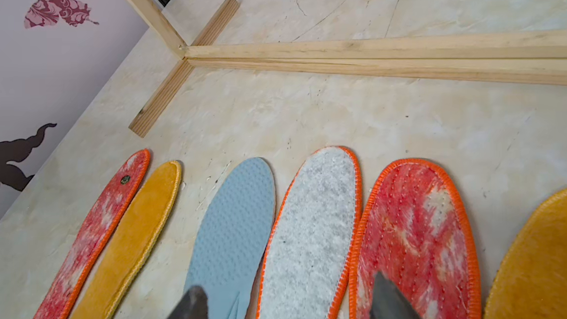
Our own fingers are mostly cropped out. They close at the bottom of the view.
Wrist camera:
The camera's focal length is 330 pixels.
Input: State whether the red mottled insole at <109, 207> appears left or right of the gripper.
Output: Left
Input: What distance along the pointing axis separates the jaws from the red mottled insole at <109, 207>? In cm, please.
Output: 26.3 centimeters
